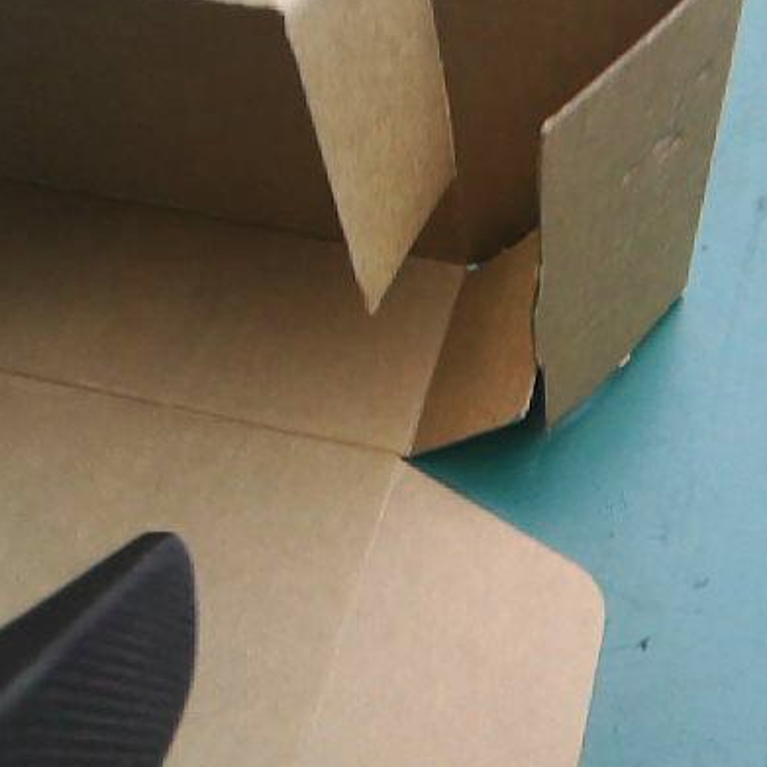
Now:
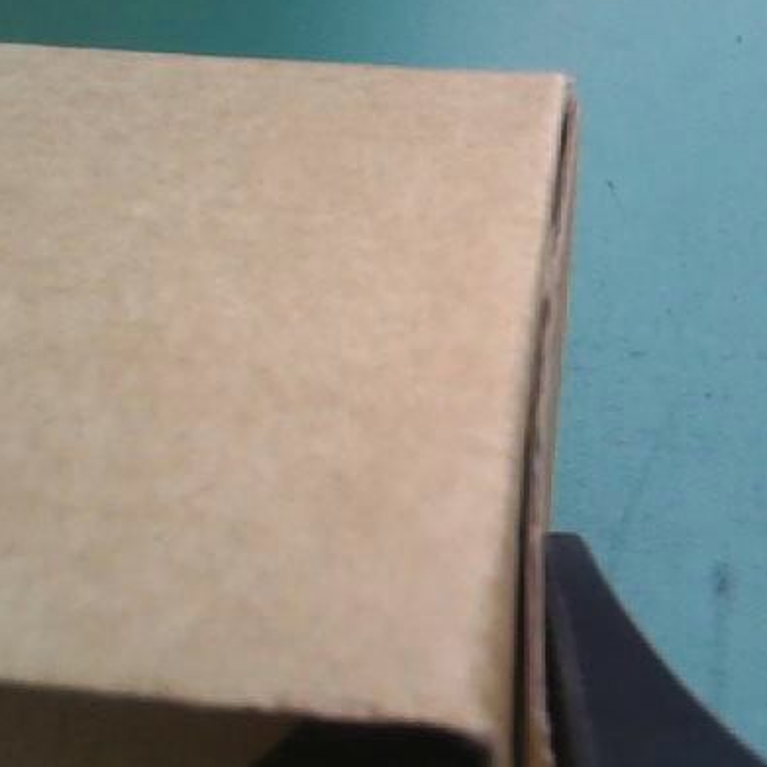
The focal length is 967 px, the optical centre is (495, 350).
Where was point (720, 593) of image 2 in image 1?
[760, 210]
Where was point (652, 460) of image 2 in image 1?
[728, 139]
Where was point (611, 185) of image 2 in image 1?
out of view
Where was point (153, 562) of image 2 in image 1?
out of view
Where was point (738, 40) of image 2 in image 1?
out of view
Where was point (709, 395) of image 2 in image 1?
out of view
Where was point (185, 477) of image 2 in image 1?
out of view
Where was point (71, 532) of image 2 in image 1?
out of view
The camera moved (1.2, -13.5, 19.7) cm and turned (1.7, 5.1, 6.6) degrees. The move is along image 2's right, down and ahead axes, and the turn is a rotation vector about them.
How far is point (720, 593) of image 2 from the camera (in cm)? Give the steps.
In image 1: (760, 210)
Lens distortion: small
Without the rotation = (760, 210) rotated by (-1.7, -5.1, -6.6) degrees = (653, 218)
Parallax in y = 218 - 593 = -375 px
Pixels from centre = 218 - 350 = -132 px
Depth = (focal length * move down - pixels from centre * move ahead) / parallax = (967 * (-13.5) - (-132) * 19.7) / (-375) = (-13054.5 - (-2600.4)) / (-375) = -10454.1 / (-375) = 27.9 cm
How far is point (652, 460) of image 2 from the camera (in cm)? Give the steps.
In image 1: (728, 139)
Lens distortion: small
Without the rotation = (728, 139) rotated by (-1.7, -5.1, -6.6) degrees = (614, 152)
Parallax in y = 152 - 460 = -308 px
Pixels from centre = 152 - 350 = -198 px
Depth = (focal length * move down - pixels from centre * move ahead) / parallax = (967 * (-13.5) - (-198) * 19.7) / (-308) = (-13054.5 - (-3900.6)) / (-308) = -9153.9 / (-308) = 29.7 cm
